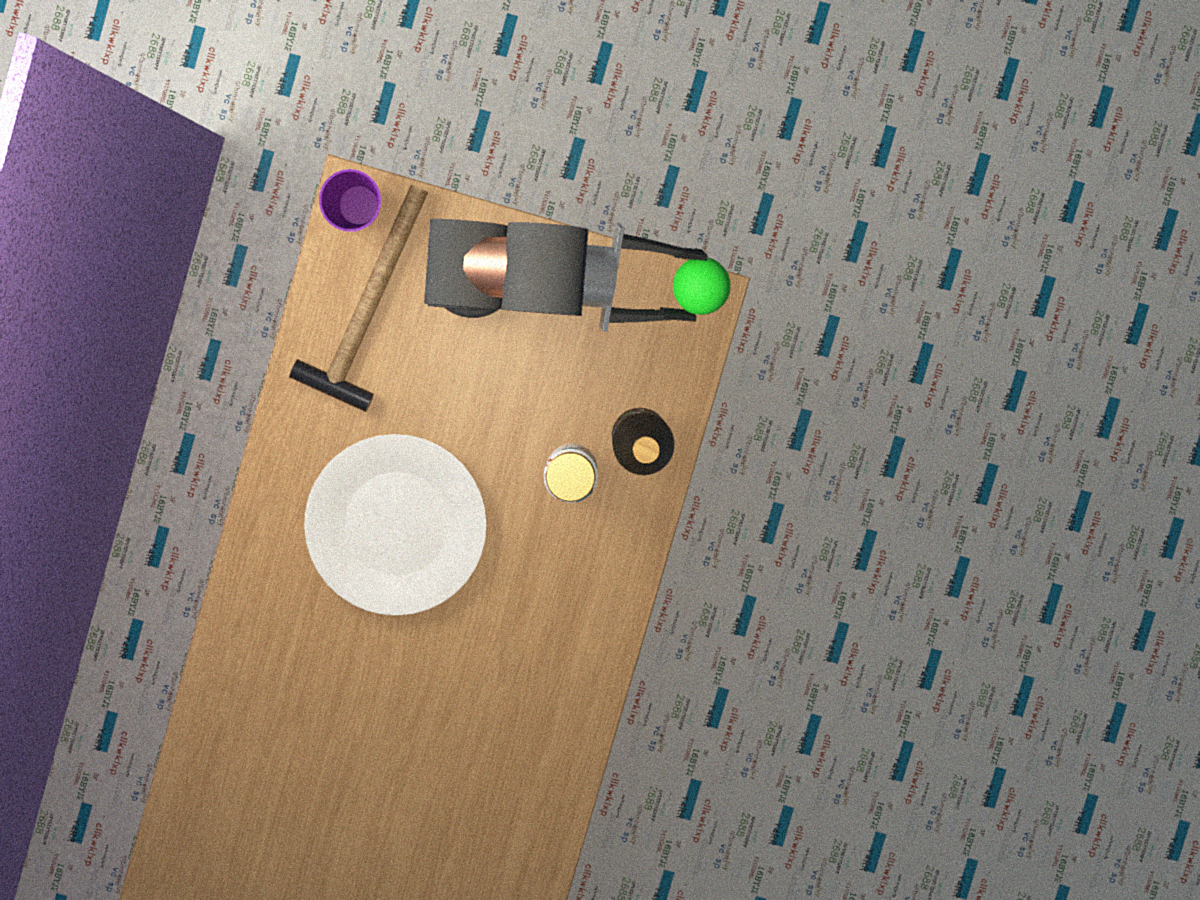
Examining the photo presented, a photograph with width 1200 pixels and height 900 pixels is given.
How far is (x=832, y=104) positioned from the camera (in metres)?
3.06

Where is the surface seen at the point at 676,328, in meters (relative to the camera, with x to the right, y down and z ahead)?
(0.101, -0.160, 2.464)

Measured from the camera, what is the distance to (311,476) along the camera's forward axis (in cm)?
247.5

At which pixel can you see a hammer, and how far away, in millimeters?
[363,314], 2436 millimeters

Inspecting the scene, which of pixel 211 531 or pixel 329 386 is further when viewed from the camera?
pixel 211 531

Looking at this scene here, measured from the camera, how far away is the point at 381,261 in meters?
2.43

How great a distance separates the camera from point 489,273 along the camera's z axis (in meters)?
2.01

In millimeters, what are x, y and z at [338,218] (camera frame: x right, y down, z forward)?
(-338, -299, 2413)

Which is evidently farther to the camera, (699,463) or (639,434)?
(699,463)

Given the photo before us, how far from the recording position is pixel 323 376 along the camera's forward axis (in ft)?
8.01

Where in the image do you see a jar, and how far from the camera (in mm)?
(571, 473), 2331 mm

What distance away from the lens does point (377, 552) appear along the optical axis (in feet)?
8.13

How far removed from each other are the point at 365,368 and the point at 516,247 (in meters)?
0.55

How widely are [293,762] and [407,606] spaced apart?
26.4 cm

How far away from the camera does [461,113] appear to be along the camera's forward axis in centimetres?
305.4

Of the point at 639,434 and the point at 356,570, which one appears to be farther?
the point at 356,570

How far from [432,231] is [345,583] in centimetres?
60.6

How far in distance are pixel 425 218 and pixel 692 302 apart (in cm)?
48.9

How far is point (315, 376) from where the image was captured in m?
2.44
